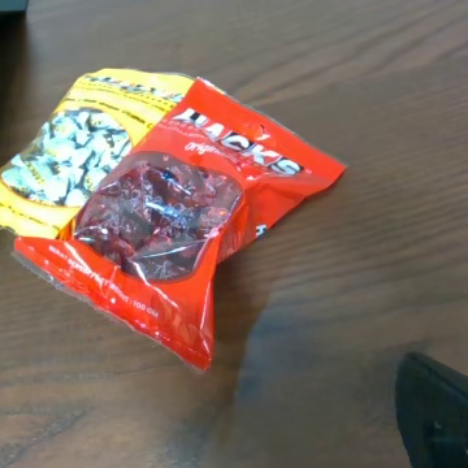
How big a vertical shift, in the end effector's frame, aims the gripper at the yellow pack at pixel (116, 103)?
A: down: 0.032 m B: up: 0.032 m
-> B
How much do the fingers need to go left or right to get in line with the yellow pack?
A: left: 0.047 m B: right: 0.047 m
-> A
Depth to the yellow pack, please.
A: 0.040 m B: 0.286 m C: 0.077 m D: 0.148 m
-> B
